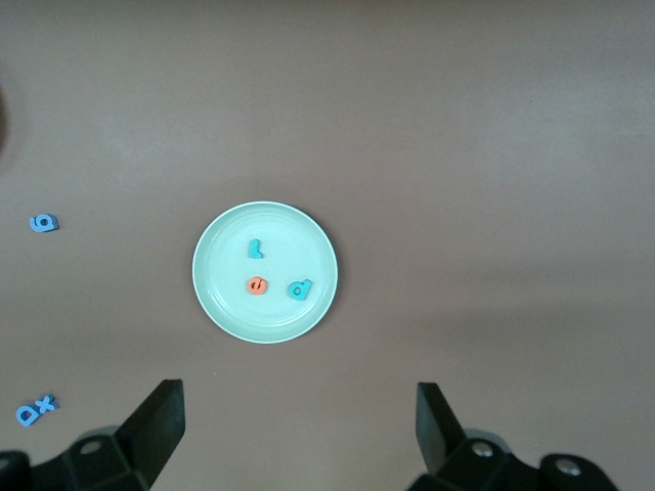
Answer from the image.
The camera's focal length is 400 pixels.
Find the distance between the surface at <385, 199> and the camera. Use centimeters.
It's roughly 54.9 cm from the lens.

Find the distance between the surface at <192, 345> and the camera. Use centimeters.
It's roughly 58.5 cm from the lens.

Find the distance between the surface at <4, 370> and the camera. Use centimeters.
It's roughly 59.9 cm from the lens.

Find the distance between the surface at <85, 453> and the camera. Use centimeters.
It's roughly 10.2 cm from the lens.

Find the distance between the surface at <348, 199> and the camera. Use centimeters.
It's roughly 55.0 cm from the lens.

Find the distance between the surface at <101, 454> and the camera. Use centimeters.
It's roughly 10.3 cm from the lens.

